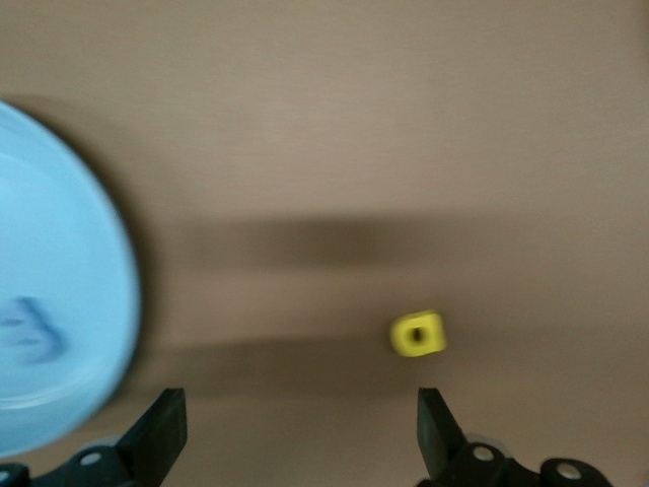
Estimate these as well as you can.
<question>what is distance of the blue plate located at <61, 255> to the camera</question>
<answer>22 cm.</answer>
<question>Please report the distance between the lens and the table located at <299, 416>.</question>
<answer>24 cm.</answer>
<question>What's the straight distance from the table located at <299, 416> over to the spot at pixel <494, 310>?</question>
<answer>13 cm.</answer>
